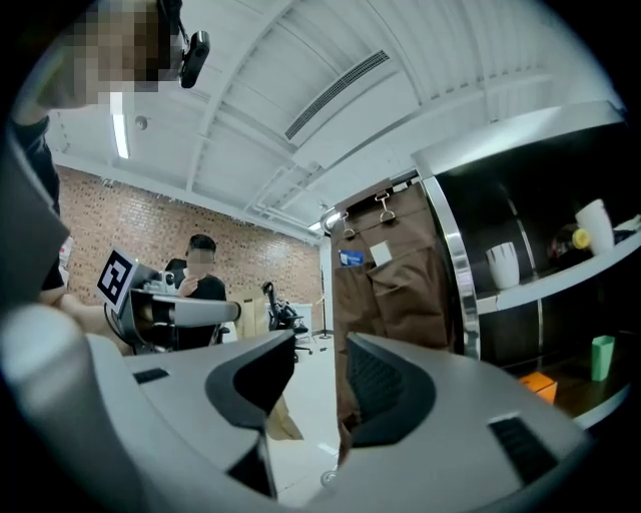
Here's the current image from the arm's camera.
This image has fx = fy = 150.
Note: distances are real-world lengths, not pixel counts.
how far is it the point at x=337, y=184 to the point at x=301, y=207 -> 0.91 metres
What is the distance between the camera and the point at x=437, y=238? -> 0.23 metres
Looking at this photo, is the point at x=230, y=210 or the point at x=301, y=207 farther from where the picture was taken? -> the point at x=301, y=207
